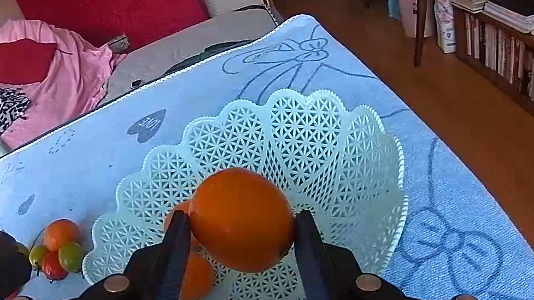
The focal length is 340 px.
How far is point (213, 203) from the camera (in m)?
0.12
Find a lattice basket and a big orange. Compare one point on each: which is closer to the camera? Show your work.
Lattice basket: pixel (331, 128), depth ~ 23.8 cm
Big orange: pixel (242, 218), depth ~ 11.6 cm
Comparison: 11.6 < 23.8
Answer: big orange
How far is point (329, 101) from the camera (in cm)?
23.4
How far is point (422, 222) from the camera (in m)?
0.20
